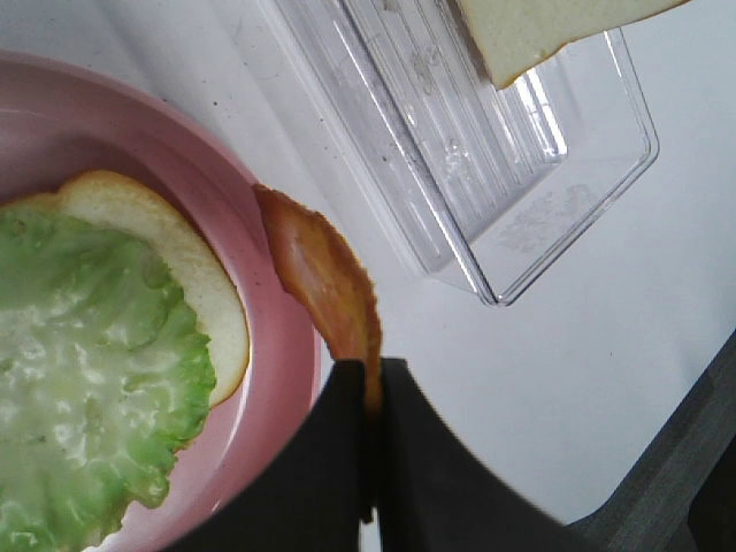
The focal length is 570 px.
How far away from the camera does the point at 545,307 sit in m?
0.337

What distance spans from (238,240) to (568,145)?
207 millimetres

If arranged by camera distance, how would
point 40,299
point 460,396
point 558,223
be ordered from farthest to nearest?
point 460,396, point 558,223, point 40,299

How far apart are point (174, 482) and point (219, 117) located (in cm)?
14.3

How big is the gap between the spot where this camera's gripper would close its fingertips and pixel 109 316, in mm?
103

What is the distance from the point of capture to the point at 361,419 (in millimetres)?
96

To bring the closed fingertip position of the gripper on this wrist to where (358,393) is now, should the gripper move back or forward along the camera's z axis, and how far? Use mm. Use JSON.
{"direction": "back", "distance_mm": 20}

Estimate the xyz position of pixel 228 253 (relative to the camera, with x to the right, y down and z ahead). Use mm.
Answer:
(-53, 1, 219)

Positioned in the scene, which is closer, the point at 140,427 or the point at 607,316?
the point at 140,427

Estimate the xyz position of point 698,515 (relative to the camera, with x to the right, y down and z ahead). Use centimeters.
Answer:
(24.8, 19.8, 42.6)

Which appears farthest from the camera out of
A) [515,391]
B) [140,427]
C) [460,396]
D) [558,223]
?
[515,391]

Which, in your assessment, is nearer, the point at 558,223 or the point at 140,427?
the point at 140,427

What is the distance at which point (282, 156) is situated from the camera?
244mm

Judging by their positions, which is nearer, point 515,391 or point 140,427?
point 140,427

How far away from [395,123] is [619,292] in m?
0.229

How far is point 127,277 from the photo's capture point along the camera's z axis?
18.6 cm

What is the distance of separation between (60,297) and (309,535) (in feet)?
0.479

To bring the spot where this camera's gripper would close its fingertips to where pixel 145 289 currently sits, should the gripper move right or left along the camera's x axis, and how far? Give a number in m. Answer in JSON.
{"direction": "left", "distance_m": 0.073}

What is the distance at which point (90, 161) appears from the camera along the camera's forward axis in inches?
7.79

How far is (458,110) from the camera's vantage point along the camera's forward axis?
0.944 feet

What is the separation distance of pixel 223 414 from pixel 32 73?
0.138m

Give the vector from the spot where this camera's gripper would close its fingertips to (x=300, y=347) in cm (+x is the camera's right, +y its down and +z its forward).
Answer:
(-2.6, 0.7, 10.6)

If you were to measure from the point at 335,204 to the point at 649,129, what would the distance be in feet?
0.546

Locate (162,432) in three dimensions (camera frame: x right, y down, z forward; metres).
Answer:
(-0.071, 0.064, 0.199)

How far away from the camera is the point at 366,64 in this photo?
21.0 centimetres

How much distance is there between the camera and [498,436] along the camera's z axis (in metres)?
0.326

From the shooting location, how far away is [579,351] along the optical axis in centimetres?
35.6
